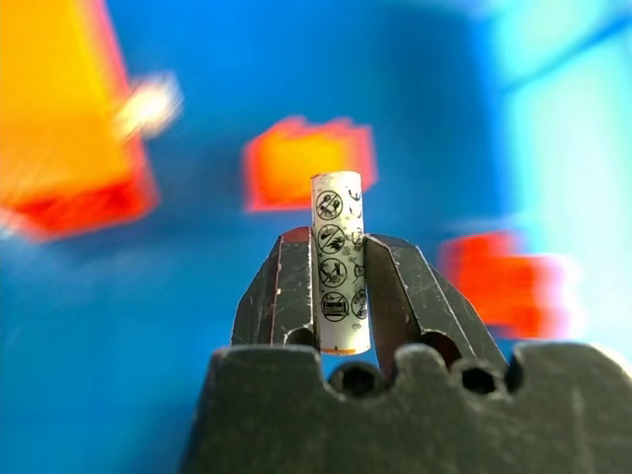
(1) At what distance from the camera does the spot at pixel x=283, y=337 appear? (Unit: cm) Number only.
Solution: 6.3
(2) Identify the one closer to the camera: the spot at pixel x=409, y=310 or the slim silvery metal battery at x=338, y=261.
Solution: spot at pixel x=409, y=310
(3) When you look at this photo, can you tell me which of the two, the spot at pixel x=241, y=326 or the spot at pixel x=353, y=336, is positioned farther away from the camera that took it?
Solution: spot at pixel x=353, y=336
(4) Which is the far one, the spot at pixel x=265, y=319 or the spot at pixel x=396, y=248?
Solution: spot at pixel x=396, y=248
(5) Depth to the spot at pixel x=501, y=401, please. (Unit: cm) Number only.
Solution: 5.3
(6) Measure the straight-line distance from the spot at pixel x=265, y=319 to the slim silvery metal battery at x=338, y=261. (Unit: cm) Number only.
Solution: 3.9
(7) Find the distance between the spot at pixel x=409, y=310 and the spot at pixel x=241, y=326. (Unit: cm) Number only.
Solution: 3.1
